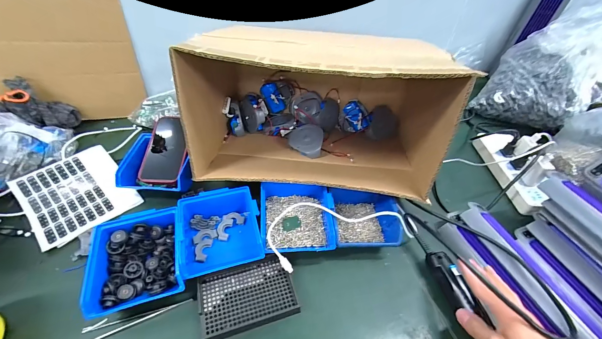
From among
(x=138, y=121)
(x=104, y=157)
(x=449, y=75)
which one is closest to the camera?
(x=449, y=75)

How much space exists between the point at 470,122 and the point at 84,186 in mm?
946

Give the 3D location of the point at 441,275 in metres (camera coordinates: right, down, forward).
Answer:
(0.218, 0.165, 0.419)

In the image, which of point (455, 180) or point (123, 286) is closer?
point (123, 286)

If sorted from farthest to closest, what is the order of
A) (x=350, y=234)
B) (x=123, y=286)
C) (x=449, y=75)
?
1. (x=350, y=234)
2. (x=123, y=286)
3. (x=449, y=75)

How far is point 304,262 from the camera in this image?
17.05 inches

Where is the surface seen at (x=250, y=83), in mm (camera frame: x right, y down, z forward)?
(-123, -211, 662)

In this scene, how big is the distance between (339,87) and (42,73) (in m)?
0.725

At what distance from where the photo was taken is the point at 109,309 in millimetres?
353

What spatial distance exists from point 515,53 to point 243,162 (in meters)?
0.852

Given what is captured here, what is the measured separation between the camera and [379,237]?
0.477 metres

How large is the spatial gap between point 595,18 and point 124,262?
113.7cm

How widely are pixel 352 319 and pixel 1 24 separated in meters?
0.904

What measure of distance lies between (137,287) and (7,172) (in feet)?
1.243

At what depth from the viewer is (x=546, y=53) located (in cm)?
72.7

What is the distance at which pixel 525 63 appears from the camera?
74.4cm

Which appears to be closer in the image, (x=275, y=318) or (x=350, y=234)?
(x=275, y=318)

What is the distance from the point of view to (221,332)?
362mm

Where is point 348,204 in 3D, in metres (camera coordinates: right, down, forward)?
(0.094, 0.070, 0.530)

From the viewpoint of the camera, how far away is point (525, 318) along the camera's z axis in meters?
0.293

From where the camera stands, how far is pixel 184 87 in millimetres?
396

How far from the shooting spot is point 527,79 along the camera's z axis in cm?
71.4

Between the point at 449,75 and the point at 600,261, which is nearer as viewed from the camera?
the point at 449,75
